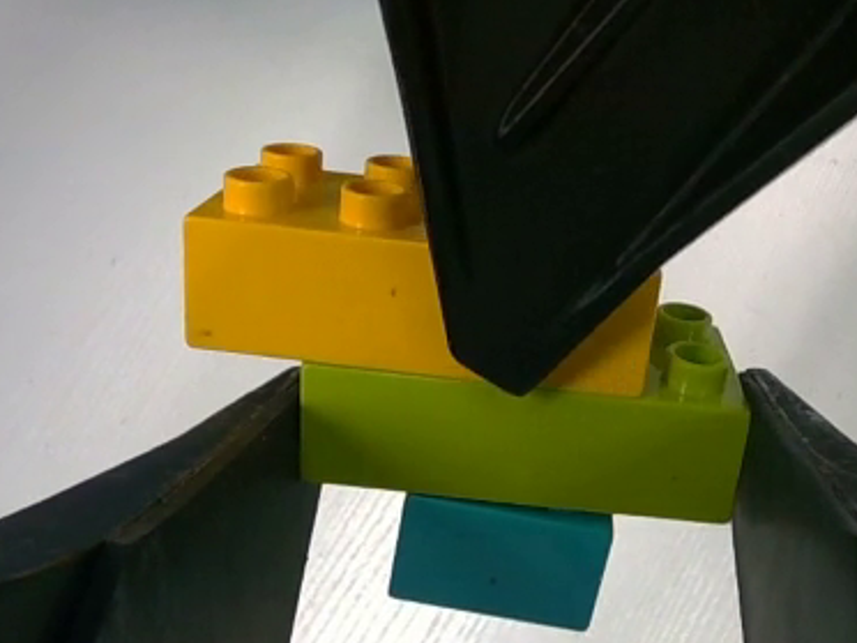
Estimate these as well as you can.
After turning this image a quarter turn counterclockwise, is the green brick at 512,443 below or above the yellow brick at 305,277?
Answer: Above
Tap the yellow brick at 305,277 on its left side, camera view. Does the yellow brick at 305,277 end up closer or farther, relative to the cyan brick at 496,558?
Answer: Closer
